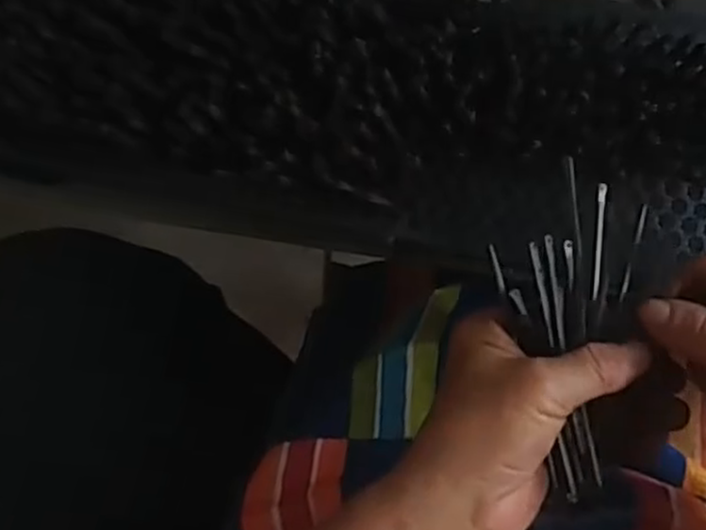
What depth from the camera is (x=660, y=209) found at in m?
0.36

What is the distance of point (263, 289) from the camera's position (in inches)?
42.82

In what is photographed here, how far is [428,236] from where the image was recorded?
0.39m

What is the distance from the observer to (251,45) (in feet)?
1.20

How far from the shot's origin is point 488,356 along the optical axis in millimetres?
322

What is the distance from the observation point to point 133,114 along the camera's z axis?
1.253 ft

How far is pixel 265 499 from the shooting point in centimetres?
44.3

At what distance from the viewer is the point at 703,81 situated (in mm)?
327

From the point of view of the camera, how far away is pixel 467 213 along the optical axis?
1.271ft
